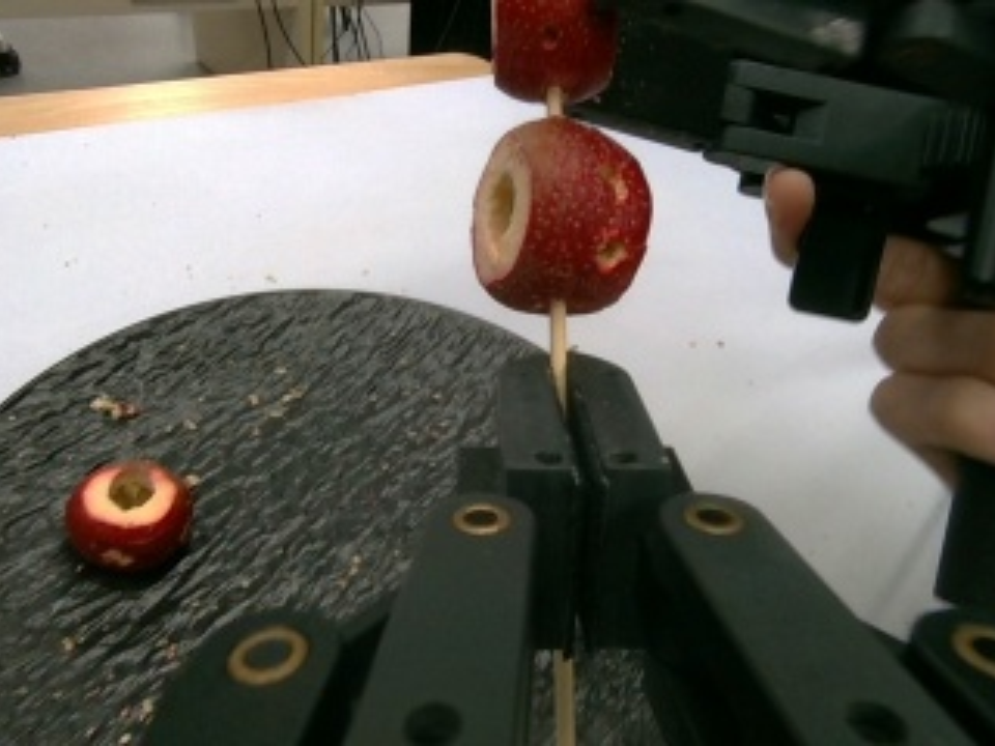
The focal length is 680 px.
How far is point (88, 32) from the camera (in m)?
1.849
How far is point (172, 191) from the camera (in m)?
0.329
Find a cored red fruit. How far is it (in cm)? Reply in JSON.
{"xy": [564, 197], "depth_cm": 8.1}
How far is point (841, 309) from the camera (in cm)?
14.8
